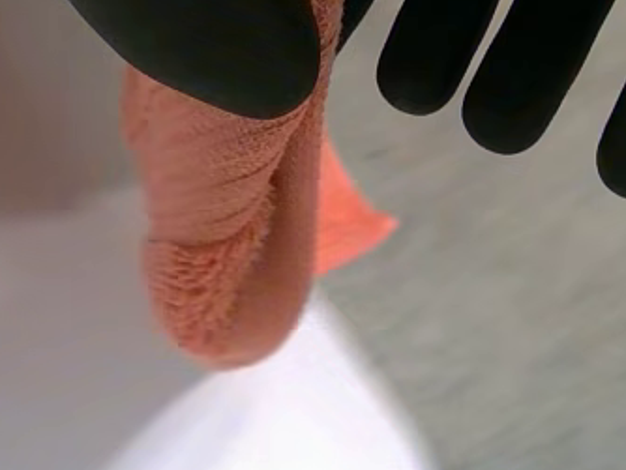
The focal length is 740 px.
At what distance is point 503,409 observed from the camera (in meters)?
0.565

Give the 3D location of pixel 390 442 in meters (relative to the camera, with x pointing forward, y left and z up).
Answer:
(0.545, -0.057, -0.150)

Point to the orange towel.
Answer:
(240, 180)

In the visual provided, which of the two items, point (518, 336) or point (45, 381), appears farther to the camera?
point (518, 336)

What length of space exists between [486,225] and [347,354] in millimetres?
143

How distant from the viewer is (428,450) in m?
0.590

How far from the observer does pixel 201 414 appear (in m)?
0.386

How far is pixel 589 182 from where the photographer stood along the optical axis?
19.98 inches

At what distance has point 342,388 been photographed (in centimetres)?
52.9

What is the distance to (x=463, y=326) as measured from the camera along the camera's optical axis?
557 mm

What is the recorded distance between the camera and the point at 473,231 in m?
0.537

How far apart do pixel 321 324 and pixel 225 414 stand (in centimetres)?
16.6

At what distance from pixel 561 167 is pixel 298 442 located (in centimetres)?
25.8

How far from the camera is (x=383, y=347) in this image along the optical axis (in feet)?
1.902

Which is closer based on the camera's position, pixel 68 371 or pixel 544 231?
pixel 68 371

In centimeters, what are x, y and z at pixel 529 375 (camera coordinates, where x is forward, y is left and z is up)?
(55.2, -16.3, -10.6)

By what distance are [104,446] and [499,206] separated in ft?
1.046
